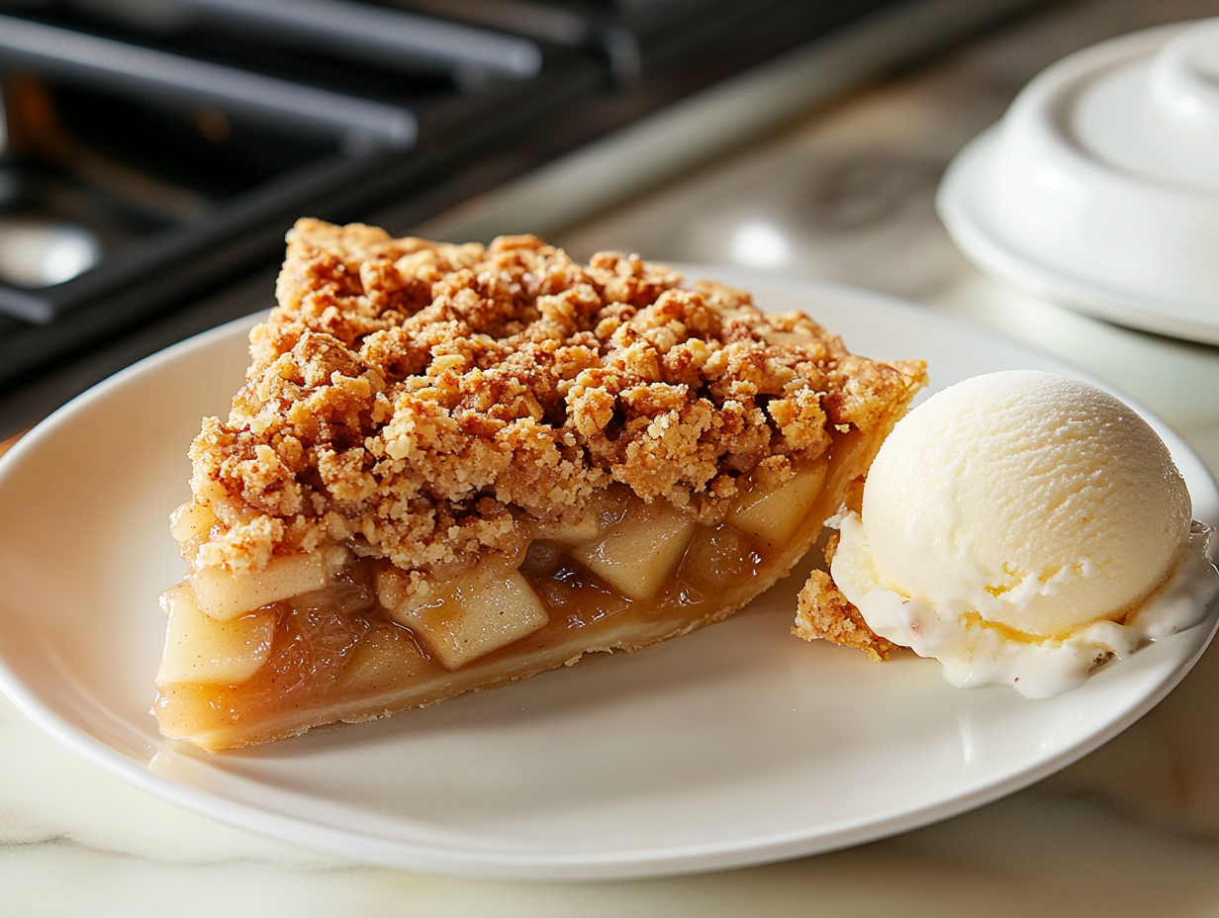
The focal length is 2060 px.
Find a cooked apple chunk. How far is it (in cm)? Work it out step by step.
Pixel: (468, 612)
Endpoints: (390, 615), (545, 608)
Span in the image = √((545 − 390)² + (615 − 608)²) = 155 px
True span ≈ 2.4 cm
Distance = focal length × true span / span in the image = 2060 × 2.4 / 155 = 31.9 cm
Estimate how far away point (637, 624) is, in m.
0.33
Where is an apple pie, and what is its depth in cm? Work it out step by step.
Pixel: (497, 476)
Endpoints: (167, 592), (923, 366)
Span in the image = √((923 − 167)² + (592 − 366)²) = 789 px
True span ≈ 12.3 cm
Distance = focal length × true span / span in the image = 2060 × 12.3 / 789 = 32.1 cm
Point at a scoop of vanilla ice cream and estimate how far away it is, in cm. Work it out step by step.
Pixel: (1024, 535)
Endpoints: (830, 520), (1207, 543)
Span in the image = √((1207 − 830)² + (543 − 520)²) = 378 px
True span ≈ 5.6 cm
Distance = focal length × true span / span in the image = 2060 × 5.6 / 378 = 30.5 cm
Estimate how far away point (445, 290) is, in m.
0.34
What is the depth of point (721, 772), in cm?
29.6
